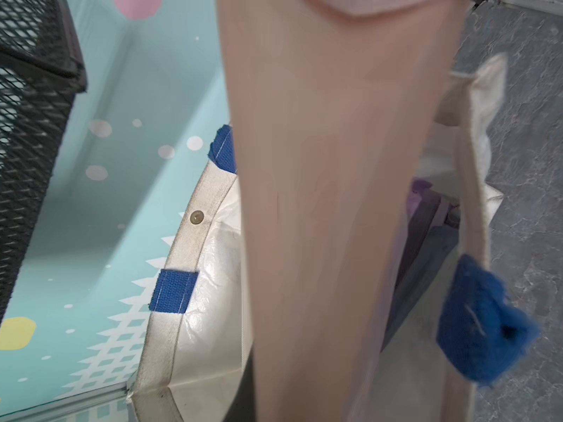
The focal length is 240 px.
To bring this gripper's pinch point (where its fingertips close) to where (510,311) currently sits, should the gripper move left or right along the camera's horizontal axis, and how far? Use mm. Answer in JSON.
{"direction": "right", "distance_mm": 73}

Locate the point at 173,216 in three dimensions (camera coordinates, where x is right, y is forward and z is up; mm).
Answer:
(-178, 386, -8)

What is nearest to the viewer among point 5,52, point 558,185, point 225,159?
point 5,52

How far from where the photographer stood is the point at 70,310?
0.429 m

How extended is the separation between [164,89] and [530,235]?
0.408 meters

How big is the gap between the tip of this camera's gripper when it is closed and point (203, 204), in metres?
0.164

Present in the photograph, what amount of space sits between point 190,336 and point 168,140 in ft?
0.712

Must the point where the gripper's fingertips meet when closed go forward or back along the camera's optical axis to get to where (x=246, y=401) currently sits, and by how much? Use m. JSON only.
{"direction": "back", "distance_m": 0.036}

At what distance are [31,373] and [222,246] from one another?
611 millimetres

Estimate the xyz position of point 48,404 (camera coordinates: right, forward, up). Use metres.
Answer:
(-0.613, 0.620, -0.473)

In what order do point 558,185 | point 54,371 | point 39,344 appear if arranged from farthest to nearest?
point 54,371 → point 39,344 → point 558,185

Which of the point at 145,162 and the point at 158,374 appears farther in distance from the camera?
the point at 145,162

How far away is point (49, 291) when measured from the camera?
0.379 meters

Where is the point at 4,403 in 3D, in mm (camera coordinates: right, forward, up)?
(-632, 538, -410)

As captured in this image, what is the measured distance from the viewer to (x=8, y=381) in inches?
19.24

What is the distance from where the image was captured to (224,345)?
259 mm

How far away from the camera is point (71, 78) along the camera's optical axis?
84 millimetres

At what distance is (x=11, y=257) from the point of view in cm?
11.9

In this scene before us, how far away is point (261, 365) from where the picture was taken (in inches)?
2.83

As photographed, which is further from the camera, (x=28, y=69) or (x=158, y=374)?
(x=158, y=374)

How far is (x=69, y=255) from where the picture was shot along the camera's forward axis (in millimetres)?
349

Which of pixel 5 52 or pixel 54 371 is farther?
pixel 54 371

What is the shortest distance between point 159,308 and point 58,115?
0.190m

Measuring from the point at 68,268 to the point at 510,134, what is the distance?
0.617m

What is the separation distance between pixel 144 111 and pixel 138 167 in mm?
73

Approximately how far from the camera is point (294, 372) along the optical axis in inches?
2.71

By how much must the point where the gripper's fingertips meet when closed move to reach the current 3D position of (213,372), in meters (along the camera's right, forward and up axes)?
(-0.070, 0.152, -0.108)
